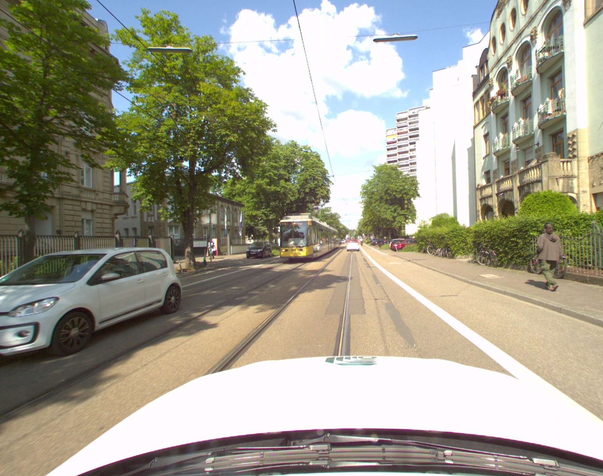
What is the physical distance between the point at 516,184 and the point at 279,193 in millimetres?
24837

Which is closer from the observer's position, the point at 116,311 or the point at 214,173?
the point at 116,311

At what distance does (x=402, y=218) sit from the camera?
45.7 m

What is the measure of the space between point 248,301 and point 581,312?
721 cm

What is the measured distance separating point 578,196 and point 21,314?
20.8 meters

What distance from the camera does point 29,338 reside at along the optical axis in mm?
4566

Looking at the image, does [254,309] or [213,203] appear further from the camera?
[213,203]

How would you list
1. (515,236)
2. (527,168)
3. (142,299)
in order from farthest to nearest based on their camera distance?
(527,168) > (515,236) > (142,299)

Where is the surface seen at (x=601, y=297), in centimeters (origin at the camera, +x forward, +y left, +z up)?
(600, -657, -128)

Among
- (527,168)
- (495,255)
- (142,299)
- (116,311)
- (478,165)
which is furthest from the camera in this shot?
(478,165)

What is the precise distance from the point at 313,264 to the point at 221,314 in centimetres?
1359

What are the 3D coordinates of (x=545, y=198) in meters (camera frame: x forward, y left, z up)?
(11.56, -10.01, 1.62)

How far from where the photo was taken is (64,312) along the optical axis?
4889 millimetres

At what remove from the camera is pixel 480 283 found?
29.3 feet

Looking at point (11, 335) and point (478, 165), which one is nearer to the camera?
point (11, 335)

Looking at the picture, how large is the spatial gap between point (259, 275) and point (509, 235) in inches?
431

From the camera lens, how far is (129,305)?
19.9 ft

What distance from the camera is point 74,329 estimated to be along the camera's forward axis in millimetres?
5004

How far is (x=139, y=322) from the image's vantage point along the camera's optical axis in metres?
6.80

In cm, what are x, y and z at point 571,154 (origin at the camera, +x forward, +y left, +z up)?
(1489, -1446, 444)

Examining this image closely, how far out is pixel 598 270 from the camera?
8.52 meters

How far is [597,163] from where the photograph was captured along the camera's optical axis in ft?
45.2

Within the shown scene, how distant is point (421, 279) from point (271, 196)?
1108 inches
